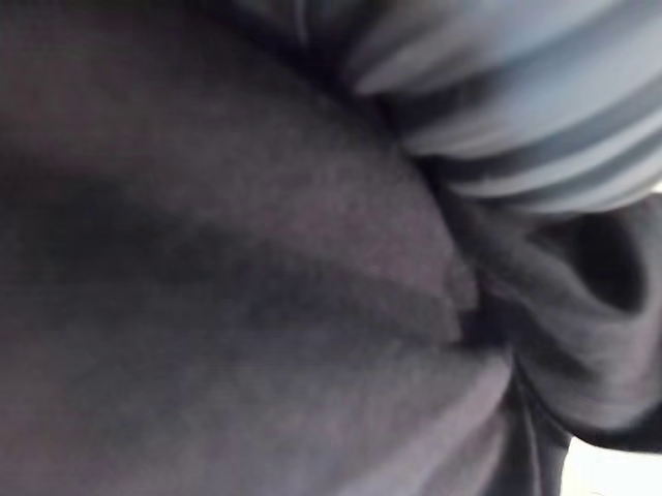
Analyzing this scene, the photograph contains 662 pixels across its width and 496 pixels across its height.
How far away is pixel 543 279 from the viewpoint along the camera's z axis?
0.208 ft

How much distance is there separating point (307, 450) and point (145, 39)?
58mm

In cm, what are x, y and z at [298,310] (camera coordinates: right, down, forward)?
(-0.9, 1.2, 7.1)

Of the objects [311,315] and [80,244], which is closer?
[80,244]

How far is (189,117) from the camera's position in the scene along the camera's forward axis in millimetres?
40

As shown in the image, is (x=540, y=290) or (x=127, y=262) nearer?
(x=127, y=262)

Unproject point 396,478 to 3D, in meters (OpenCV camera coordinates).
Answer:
(0.011, 0.043, 0.061)

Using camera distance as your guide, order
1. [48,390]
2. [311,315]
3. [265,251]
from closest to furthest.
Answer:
[48,390], [265,251], [311,315]

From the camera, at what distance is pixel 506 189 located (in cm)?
5.6

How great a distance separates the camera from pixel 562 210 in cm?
5.3

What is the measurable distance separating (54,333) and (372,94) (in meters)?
0.048

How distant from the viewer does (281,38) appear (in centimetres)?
4.1

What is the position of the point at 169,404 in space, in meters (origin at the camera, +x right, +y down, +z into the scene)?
(-0.018, 0.015, 0.033)

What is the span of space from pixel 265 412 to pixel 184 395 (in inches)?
0.40

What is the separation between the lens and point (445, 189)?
2.53 inches

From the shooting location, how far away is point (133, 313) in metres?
0.036

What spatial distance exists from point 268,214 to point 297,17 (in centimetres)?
2.7

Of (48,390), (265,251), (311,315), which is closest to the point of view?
(48,390)

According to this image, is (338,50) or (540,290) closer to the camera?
(338,50)

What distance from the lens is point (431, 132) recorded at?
0.158 feet

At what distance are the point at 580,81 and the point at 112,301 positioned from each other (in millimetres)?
58

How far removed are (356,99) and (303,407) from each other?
0.049m

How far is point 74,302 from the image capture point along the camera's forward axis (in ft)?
0.111
